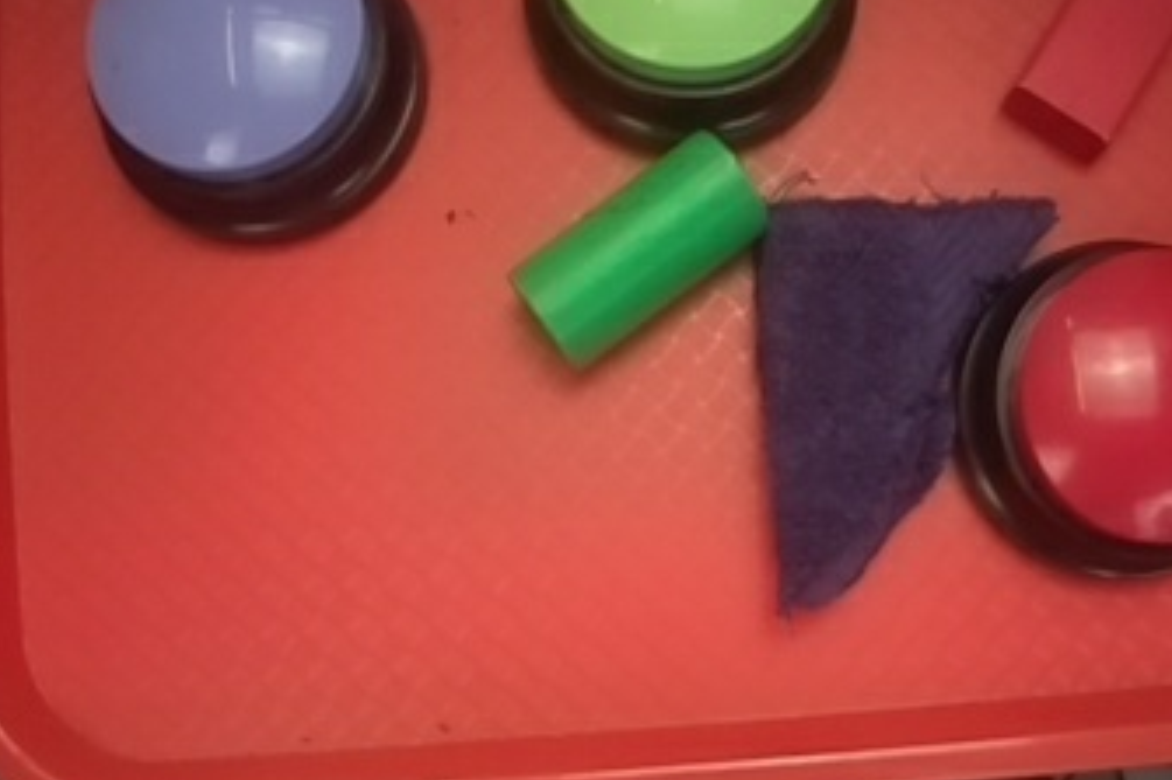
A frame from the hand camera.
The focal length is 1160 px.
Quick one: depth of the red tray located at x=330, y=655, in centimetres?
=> 29.7
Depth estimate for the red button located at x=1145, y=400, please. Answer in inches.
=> 10.7
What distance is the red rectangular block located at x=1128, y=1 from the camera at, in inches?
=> 11.7
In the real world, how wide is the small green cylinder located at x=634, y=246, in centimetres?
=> 2.9
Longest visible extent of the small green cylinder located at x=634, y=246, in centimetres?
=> 6.2
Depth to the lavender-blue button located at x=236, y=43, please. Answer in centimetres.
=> 27.0
